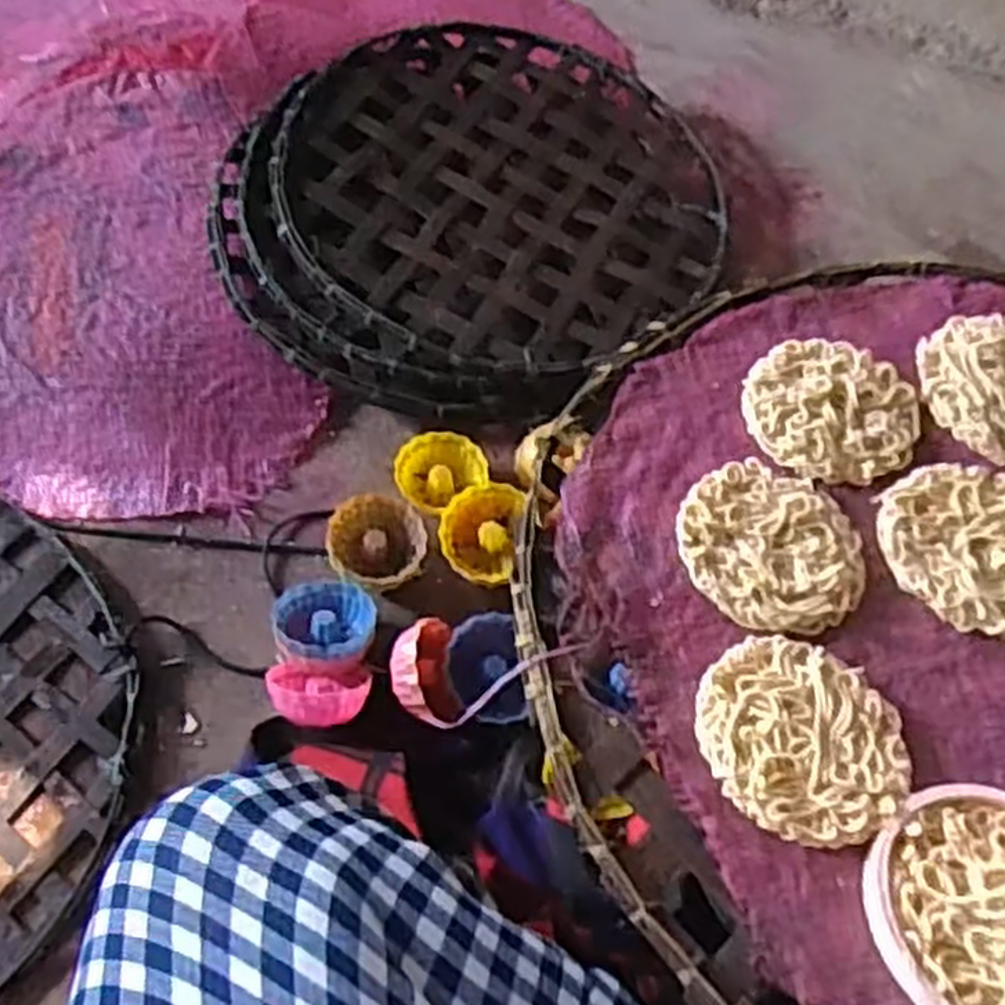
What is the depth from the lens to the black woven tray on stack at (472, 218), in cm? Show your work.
Edge pixels: (271, 195), (724, 198)
Actual size parallel to the image plane ≈ 36.2 cm
Size in pixels = √((724 - 271)² + (198 - 195)²) = 453 px
Focal length ≈ 990 px
Distance = focal length · actual size / size in pixels = 990 · 36.2 / 453 = 79.1 cm
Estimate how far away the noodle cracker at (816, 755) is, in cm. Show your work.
Edge pixels: (697, 742), (905, 742)
Actual size parallel to the image plane ≈ 7.9 cm
Size in pixels = 905 - 697 = 208 px
Distance = focal length · actual size / size in pixels = 990 · 7.9 / 208 = 37.6 cm
